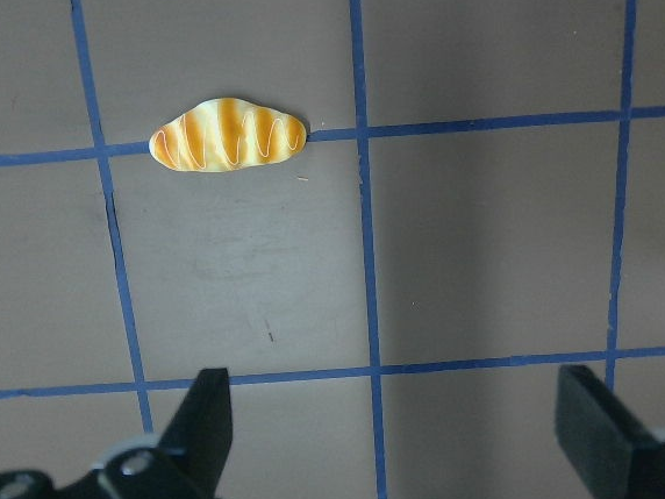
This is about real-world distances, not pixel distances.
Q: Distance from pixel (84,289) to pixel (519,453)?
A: about 479 millimetres
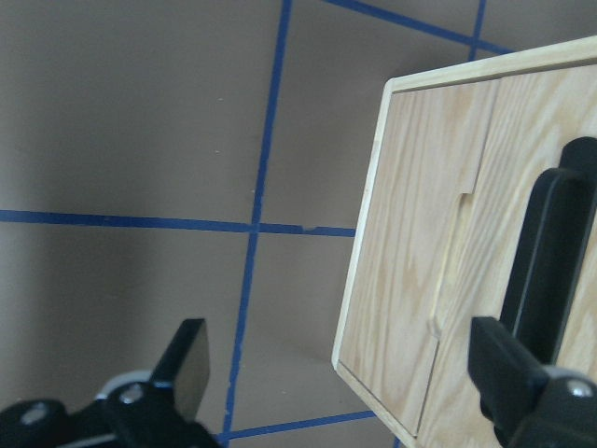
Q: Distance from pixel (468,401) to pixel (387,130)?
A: about 273 millimetres
